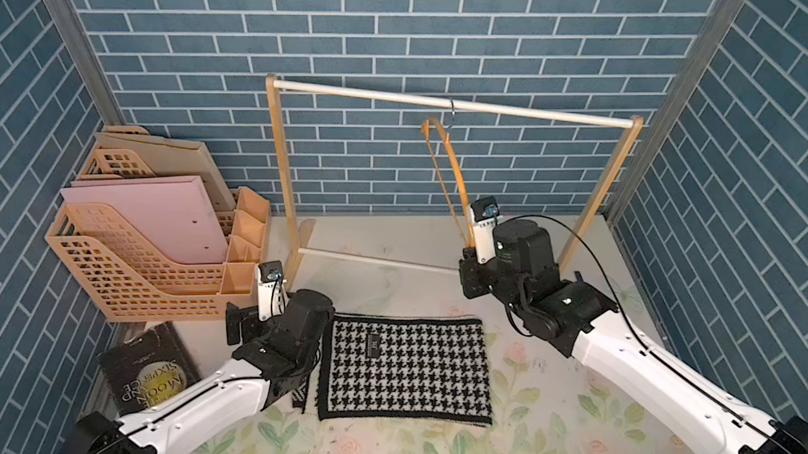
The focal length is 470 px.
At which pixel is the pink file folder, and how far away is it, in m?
(173, 219), 0.929 m
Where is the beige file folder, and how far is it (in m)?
(169, 157), 0.966 m
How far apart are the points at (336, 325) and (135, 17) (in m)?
0.70
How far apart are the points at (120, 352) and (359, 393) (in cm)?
49.8
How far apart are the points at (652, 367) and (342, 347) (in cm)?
59.5
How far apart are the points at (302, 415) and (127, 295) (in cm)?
43.0
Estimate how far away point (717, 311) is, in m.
0.91
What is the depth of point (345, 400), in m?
0.90
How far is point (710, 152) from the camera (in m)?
0.92
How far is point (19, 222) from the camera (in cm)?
76.5
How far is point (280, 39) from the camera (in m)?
0.91
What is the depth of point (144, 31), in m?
0.91
